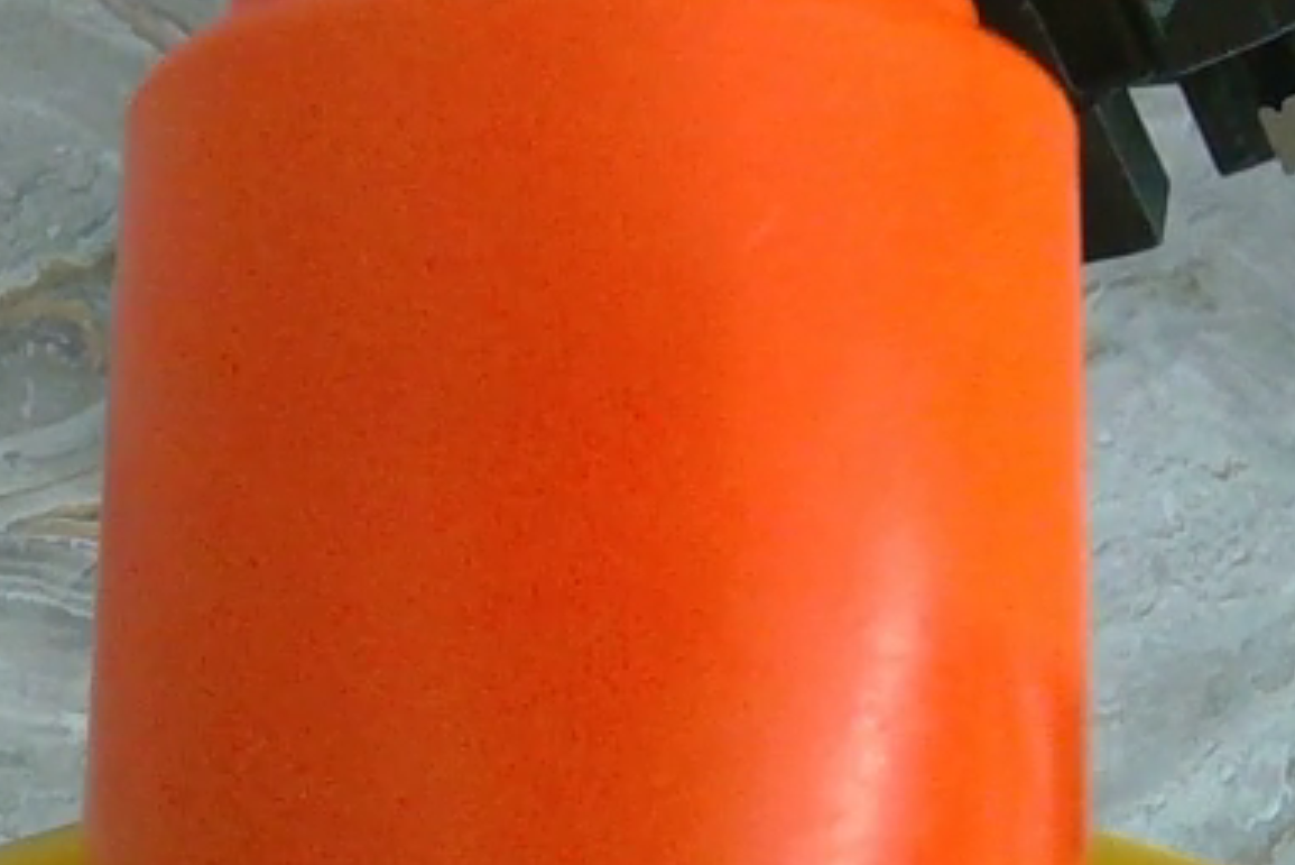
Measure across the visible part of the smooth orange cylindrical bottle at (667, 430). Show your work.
Real span ≈ 4.8 cm
Opposite edges: (112, 430), (1078, 430)
Apparent span = 1078 − 112 = 966 px
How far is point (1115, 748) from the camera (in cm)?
27.7
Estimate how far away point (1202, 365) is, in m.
0.325
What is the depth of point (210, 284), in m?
0.059
